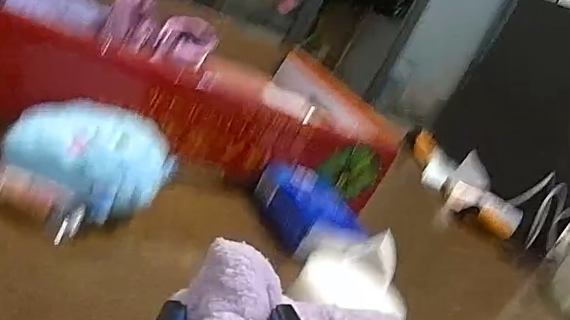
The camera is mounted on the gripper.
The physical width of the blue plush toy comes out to 8.1 cm.
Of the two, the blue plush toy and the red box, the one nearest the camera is the blue plush toy.
